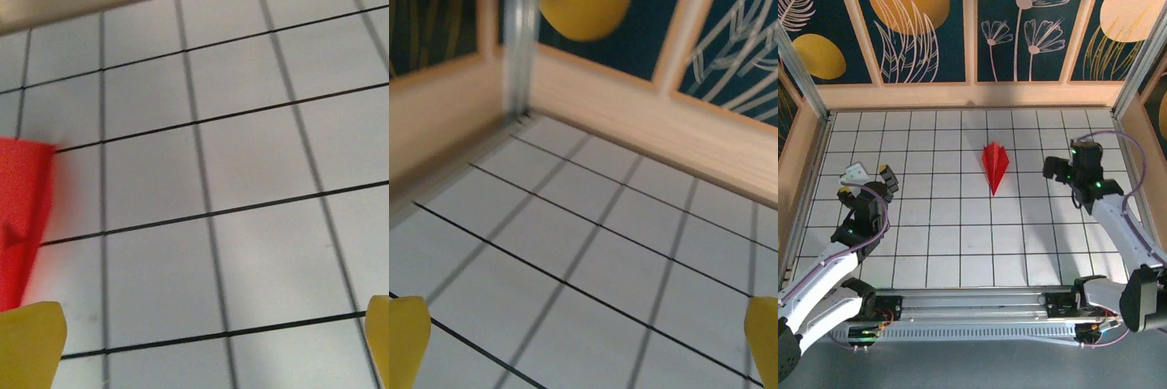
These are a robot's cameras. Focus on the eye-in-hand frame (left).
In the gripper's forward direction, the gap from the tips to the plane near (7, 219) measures 0.177 m.
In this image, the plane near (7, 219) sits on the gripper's left.
